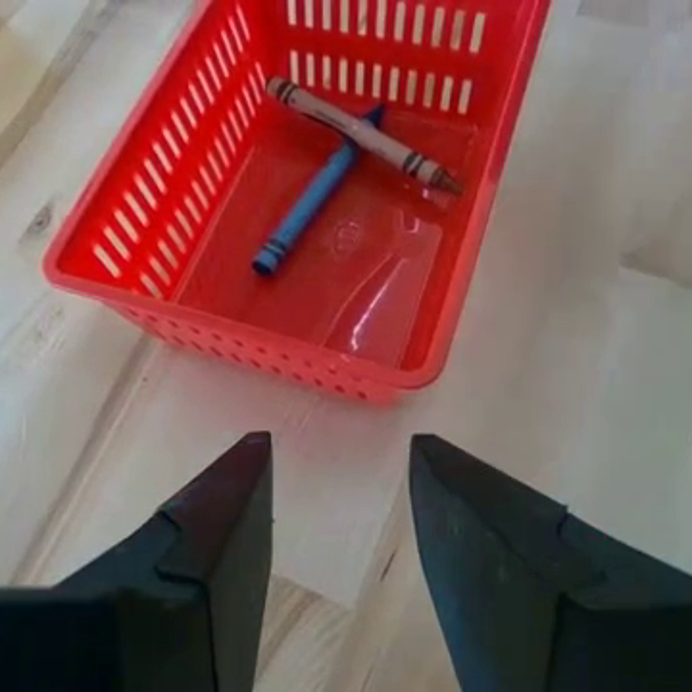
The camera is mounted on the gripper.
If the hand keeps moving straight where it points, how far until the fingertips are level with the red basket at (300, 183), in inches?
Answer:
6.0
